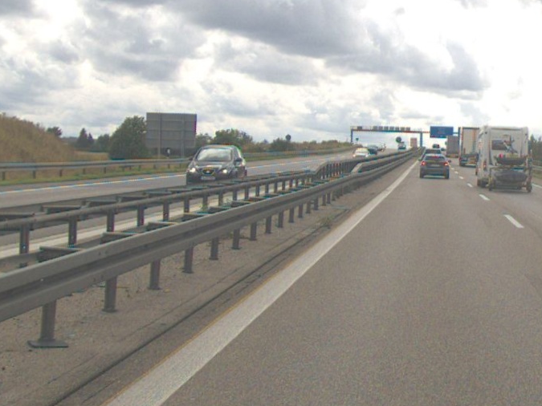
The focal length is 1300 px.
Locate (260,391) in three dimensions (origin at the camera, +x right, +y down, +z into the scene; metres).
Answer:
(-0.06, 1.15, 8.46)

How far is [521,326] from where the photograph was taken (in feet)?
37.7

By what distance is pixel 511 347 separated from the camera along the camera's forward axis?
10.3 m

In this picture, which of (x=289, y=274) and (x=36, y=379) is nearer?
(x=36, y=379)

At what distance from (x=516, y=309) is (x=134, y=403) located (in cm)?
572

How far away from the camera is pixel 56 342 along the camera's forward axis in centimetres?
1061

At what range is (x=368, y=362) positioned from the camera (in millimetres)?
9603

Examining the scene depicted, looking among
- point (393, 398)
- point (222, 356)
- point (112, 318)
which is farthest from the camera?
point (112, 318)

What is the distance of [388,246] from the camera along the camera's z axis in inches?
849

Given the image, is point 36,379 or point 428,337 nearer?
point 36,379

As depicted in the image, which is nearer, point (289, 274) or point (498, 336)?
point (498, 336)

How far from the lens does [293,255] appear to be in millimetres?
19644

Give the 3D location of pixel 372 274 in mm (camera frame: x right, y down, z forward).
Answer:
(1288, 869, 16585)

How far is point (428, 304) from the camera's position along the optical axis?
524 inches

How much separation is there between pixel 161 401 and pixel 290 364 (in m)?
1.62

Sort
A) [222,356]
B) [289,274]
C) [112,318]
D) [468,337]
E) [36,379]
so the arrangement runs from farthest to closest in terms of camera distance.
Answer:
[289,274]
[112,318]
[468,337]
[222,356]
[36,379]

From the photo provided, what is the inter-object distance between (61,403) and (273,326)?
11.6ft

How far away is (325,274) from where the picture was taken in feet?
54.3

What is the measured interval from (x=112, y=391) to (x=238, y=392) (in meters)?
0.80

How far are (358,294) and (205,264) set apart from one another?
13.3ft

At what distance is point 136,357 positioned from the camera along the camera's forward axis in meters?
10.2

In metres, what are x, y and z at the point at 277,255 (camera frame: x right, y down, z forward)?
(0.11, 0.75, 19.84)

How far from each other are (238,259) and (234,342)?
8018 mm
